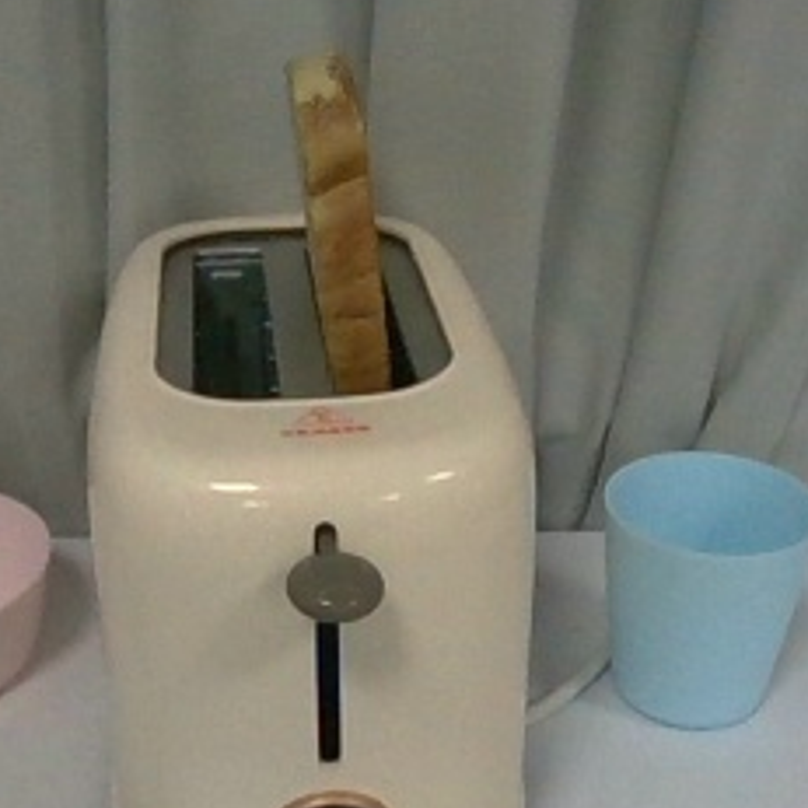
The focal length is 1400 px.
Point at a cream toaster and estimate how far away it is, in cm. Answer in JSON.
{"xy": [313, 554], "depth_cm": 35.5}
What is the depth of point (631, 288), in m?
0.557
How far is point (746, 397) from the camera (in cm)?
57.7
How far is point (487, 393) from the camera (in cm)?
39.6
